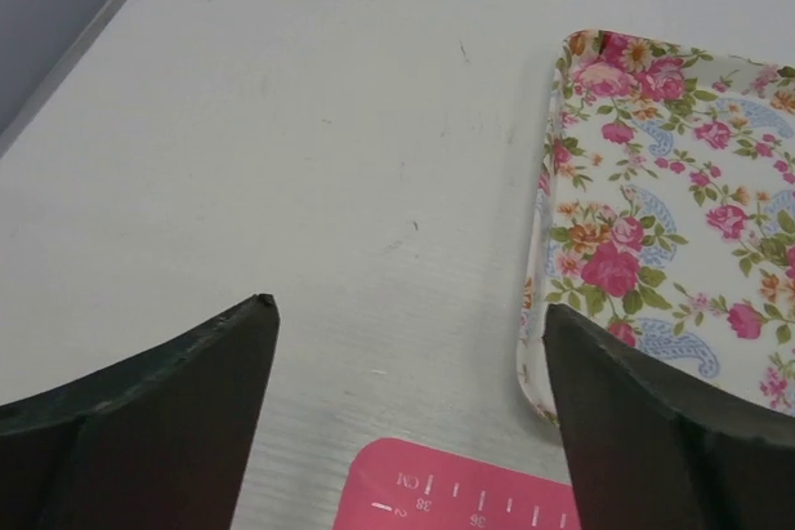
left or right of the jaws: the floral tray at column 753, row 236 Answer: Right.
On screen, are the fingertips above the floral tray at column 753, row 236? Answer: No.
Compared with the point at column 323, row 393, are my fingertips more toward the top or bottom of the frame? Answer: Top.
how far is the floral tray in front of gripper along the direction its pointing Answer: 8.5 cm.
